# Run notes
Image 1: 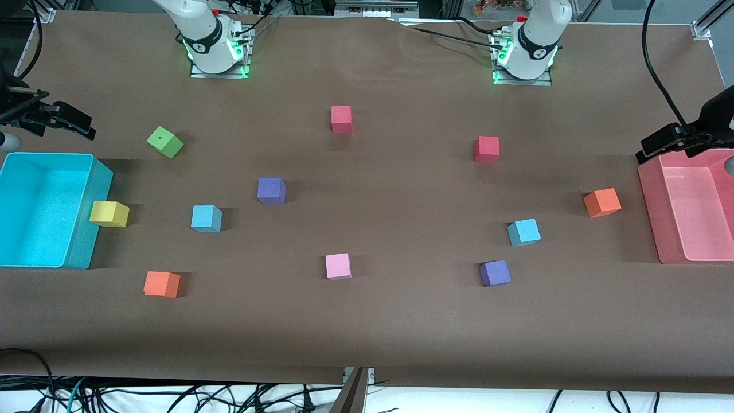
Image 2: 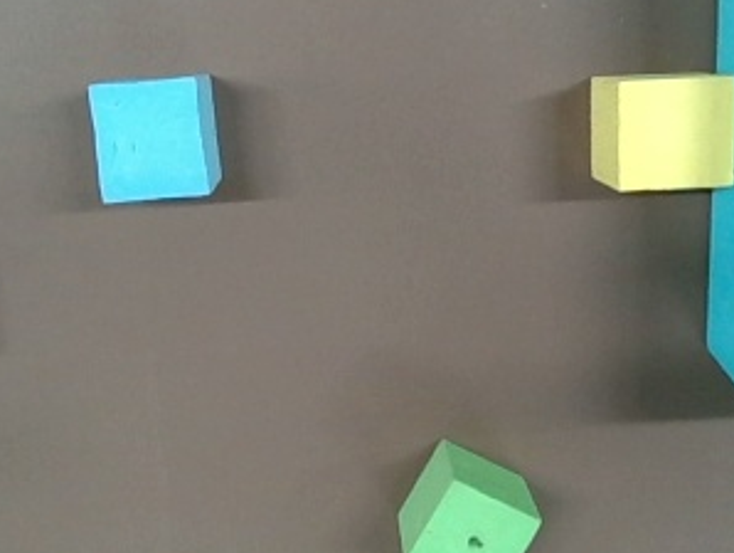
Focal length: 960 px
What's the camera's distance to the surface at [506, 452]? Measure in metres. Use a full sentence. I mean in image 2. The surface at [506, 452] is at a depth of 0.614 m.
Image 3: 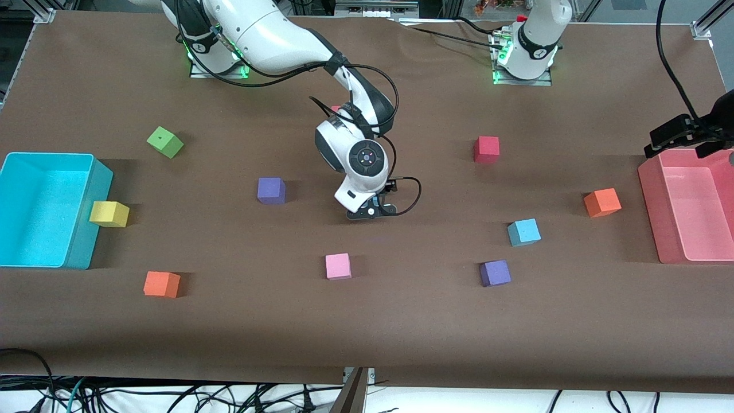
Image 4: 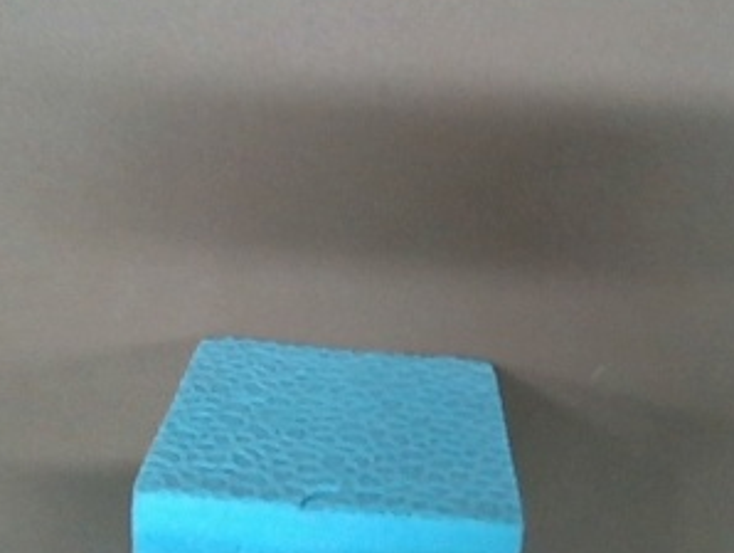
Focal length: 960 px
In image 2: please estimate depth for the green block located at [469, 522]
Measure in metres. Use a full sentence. The green block located at [469, 522] has a depth from the camera of 0.556 m.
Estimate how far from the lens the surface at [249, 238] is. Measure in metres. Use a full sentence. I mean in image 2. From where the picture was taken, the surface at [249, 238] is about 0.576 m away.
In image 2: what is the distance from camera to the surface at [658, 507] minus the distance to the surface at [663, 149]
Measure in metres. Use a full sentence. The additional distance from the camera to the surface at [658, 507], beyond the surface at [663, 149], is 0.117 m.
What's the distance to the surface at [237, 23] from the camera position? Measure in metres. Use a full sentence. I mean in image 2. The surface at [237, 23] is at a depth of 0.545 m.
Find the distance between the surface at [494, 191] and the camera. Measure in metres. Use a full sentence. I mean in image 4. The camera sees the surface at [494, 191] at a depth of 0.188 m.
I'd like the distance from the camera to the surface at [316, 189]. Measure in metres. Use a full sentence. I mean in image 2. The surface at [316, 189] is at a depth of 0.570 m.
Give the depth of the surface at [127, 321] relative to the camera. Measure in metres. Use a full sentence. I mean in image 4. The depth of the surface at [127, 321] is 0.197 m.
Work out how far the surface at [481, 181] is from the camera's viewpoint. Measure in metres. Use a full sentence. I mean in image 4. The depth of the surface at [481, 181] is 0.187 m.
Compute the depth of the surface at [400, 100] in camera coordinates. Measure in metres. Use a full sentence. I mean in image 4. From where the picture was taken, the surface at [400, 100] is about 0.182 m away.
